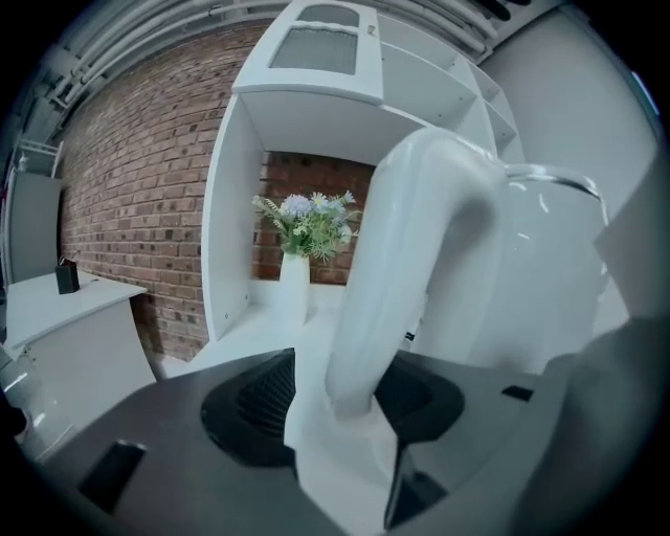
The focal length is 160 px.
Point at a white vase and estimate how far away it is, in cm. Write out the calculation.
Location: (294, 277)
Edge pixels: (281, 289), (308, 289)
Apparent size = 308 − 281 = 27 px
Real size ≈ 6.5 cm
Distance from the camera = focal length × real size / apparent size = 160 × 6.5 / 27 = 38.5 cm
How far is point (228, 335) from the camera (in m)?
0.297
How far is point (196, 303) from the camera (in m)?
0.529
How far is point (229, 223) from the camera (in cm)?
30.2
